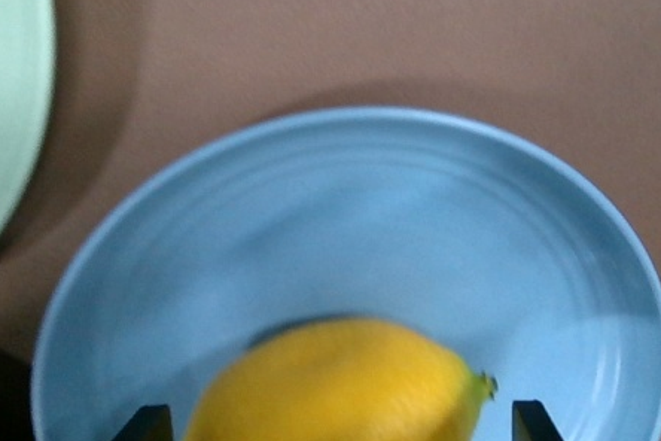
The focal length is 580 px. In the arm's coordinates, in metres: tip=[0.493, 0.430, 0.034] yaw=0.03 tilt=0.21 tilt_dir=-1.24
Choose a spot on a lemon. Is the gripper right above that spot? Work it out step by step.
Lemon: pixel (335, 426)
Going straight down, the gripper lands at: (343, 410)
Offset right in the image: about -0.003 m
Offset up in the image: about 0.001 m
Image right, in the arm's axes = (cos(yaw), sin(yaw)) = (cos(0.03), sin(0.03)) = (1.000, 0.030)
Image up, in the arm's axes = (-sin(yaw), cos(yaw)) = (-0.030, 1.000)
Move = offset right * image right + offset up * image up = -0.003 * (1.000, 0.030) + 0.001 * (-0.030, 1.000) = (-0.003, 0.001) m
Target = tip + move = (0.493, 0.430) + (-0.003, 0.001) = (0.490, 0.431) m
Distance to move = sqrt((-0.003)^2 + 0.001^2) = 0.003 m
Lined up (within 0.02 m)? 0.003 < 0.02, so yes
